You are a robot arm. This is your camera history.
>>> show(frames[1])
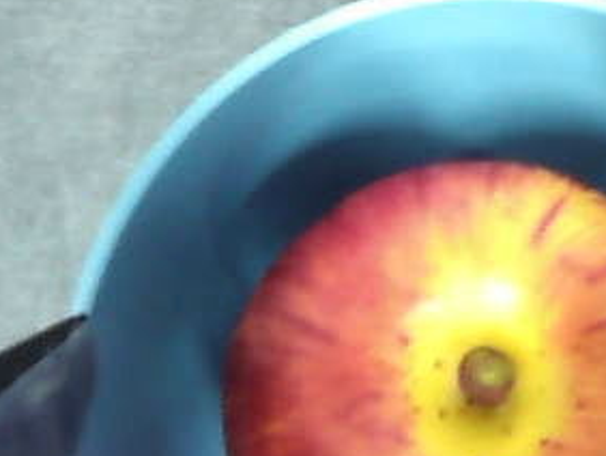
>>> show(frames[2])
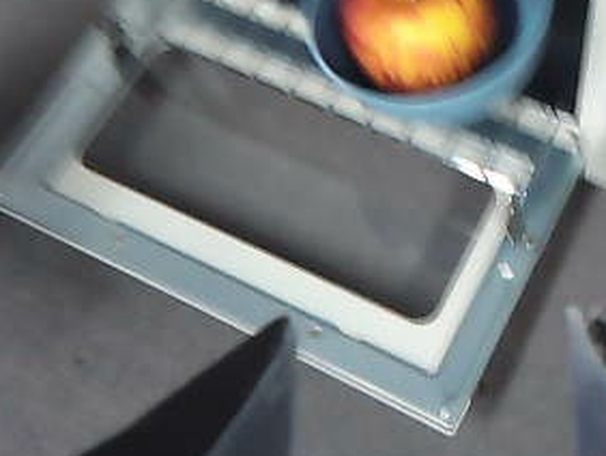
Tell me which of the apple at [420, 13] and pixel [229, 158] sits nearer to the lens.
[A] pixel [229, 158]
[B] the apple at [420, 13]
[B] the apple at [420, 13]

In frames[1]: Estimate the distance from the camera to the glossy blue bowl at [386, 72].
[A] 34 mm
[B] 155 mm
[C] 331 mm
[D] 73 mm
[B] 155 mm

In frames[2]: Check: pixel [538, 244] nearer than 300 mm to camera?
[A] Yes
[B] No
[B] No

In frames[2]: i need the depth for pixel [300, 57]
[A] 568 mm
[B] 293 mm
[A] 568 mm

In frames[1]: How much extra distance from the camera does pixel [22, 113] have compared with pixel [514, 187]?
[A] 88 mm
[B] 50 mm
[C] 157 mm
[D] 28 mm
[A] 88 mm

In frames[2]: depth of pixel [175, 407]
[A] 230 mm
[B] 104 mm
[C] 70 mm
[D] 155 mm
[B] 104 mm

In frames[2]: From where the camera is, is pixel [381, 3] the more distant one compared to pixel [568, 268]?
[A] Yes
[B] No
[B] No

